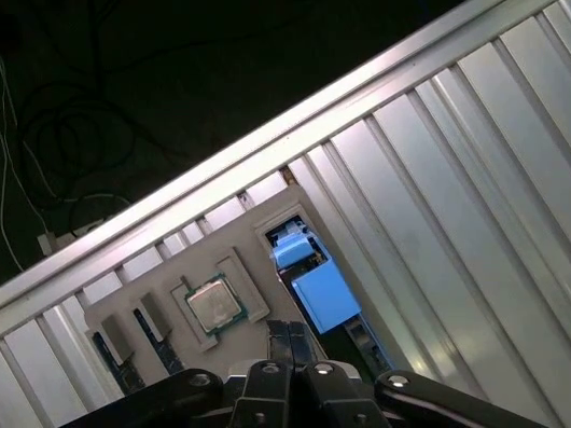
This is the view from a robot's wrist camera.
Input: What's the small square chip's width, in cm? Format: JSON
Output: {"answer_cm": 3.4}
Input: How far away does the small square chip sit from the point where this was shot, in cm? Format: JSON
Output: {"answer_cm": 32.7}
